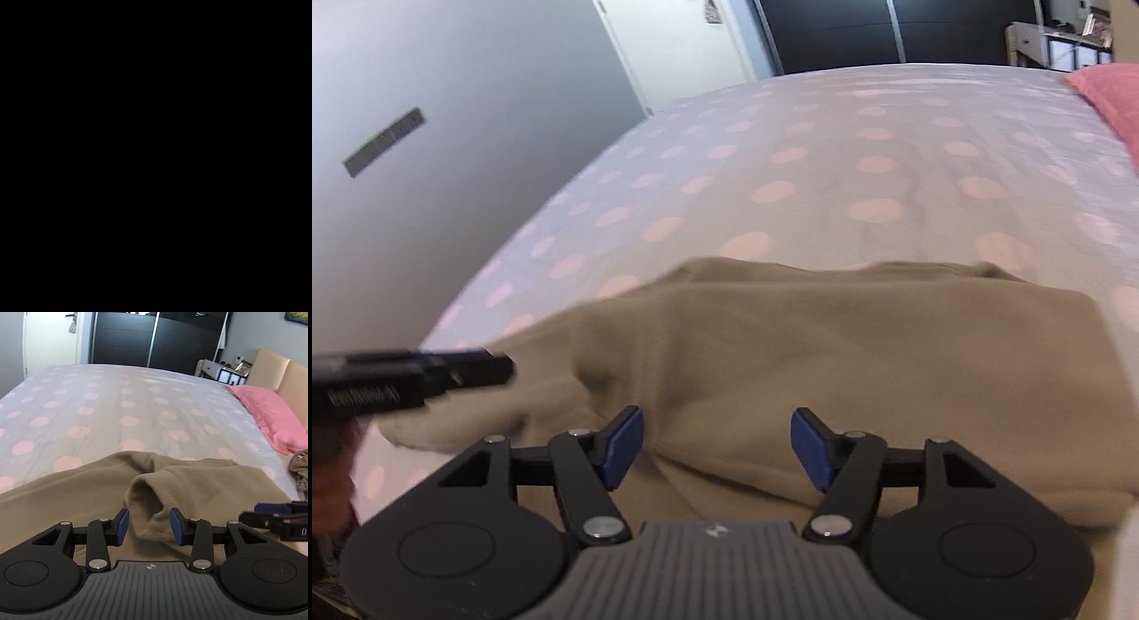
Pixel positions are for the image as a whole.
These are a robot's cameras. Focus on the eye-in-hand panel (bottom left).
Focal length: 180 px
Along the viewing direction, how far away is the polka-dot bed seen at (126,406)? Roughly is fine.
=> 0.69 m.
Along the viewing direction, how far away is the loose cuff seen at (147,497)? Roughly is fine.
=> 0.31 m.
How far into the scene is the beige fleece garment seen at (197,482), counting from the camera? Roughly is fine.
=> 0.33 m.
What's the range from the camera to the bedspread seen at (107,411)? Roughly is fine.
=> 0.64 m.
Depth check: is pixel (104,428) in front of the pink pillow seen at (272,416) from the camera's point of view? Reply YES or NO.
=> YES.
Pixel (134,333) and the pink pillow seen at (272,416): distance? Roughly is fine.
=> 1.88 m.
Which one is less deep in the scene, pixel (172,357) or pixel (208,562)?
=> Pixel (208,562).
